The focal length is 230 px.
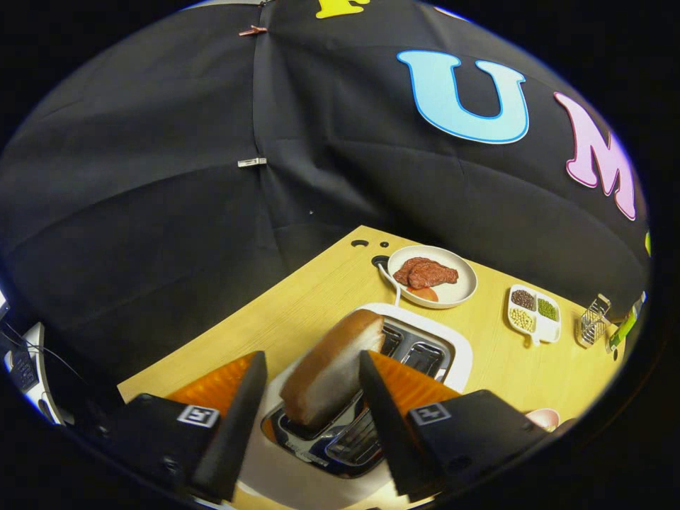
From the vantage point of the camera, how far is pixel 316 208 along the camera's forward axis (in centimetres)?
78.4

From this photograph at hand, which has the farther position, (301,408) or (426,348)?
(426,348)

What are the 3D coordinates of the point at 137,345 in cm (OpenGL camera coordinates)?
(-62.7, -32.3, -46.5)

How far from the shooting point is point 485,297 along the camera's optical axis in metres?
0.41

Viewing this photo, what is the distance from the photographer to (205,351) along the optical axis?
286mm

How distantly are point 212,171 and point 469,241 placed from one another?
0.75m

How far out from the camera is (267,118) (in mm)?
600

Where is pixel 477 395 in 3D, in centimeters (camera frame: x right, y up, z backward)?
(5.8, -6.4, -6.5)

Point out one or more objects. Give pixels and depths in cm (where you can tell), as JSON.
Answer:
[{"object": "white toaster", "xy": [456, 350], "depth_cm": 14.7}, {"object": "small wire basket", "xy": [594, 321]}, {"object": "wooden table", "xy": [295, 312], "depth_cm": 38.2}, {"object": "white plate", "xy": [466, 287], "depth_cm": 43.4}]

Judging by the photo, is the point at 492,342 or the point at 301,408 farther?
the point at 492,342

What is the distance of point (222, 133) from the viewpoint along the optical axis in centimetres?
52.9

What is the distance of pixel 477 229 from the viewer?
0.53 meters

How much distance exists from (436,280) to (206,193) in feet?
2.12

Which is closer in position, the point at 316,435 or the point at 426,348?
the point at 316,435

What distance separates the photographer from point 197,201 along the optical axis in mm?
551

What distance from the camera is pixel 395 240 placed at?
637 millimetres

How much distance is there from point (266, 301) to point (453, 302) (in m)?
0.34

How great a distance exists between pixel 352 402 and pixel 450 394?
0.232 feet
